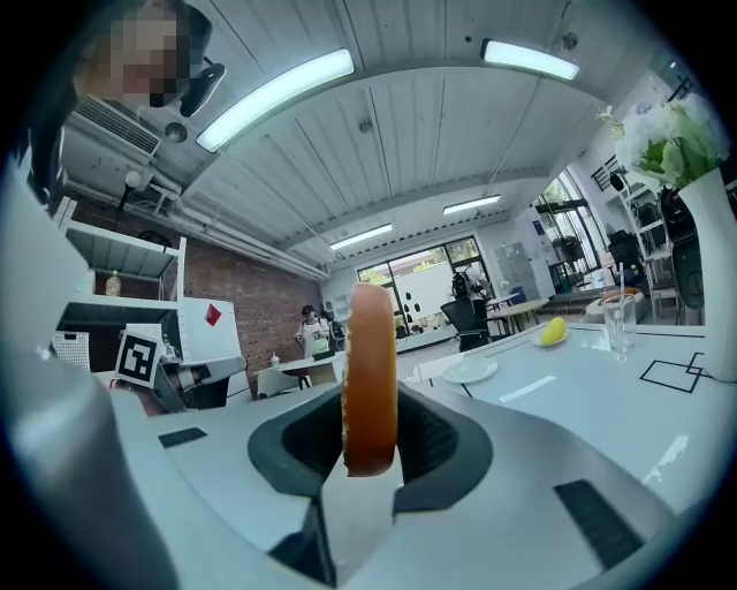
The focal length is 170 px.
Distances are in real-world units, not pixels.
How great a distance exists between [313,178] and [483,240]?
4.356 m

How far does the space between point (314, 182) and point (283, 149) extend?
646 mm

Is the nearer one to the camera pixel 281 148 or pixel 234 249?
pixel 281 148

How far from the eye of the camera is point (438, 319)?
447.7 centimetres

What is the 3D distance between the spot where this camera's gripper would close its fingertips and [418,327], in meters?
4.735

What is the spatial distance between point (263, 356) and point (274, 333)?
49.3 cm

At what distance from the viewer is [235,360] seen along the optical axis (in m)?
0.234

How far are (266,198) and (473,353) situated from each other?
282.0 cm

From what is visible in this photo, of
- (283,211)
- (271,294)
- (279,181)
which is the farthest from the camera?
(271,294)

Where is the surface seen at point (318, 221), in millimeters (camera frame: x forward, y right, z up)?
(2911, -946, 1348)

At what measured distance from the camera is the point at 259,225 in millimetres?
2484

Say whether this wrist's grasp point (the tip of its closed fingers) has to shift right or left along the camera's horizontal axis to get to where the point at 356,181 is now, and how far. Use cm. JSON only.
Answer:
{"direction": "left", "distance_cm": 20.0}

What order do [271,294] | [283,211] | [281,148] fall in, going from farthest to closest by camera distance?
[271,294], [283,211], [281,148]

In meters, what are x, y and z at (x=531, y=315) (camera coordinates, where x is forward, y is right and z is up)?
(2.881, 3.398, -0.395)

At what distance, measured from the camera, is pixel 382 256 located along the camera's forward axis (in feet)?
15.730

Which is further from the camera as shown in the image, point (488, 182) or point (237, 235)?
point (488, 182)

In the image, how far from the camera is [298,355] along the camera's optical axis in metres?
3.177

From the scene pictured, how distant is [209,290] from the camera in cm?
174.9

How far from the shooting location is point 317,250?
13.113 feet

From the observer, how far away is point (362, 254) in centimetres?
476.3

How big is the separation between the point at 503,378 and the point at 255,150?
8.223 feet

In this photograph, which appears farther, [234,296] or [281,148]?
[234,296]

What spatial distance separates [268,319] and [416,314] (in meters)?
3.566

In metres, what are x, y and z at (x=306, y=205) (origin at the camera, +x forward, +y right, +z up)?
(2.427, -0.996, 1.415)

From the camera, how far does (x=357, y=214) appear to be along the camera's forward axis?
9.325 ft

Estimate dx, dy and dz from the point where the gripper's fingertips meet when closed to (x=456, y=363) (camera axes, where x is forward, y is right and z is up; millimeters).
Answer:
(435, 303, -179)

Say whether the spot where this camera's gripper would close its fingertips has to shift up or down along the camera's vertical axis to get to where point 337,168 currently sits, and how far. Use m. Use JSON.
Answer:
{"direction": "up", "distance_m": 1.694}
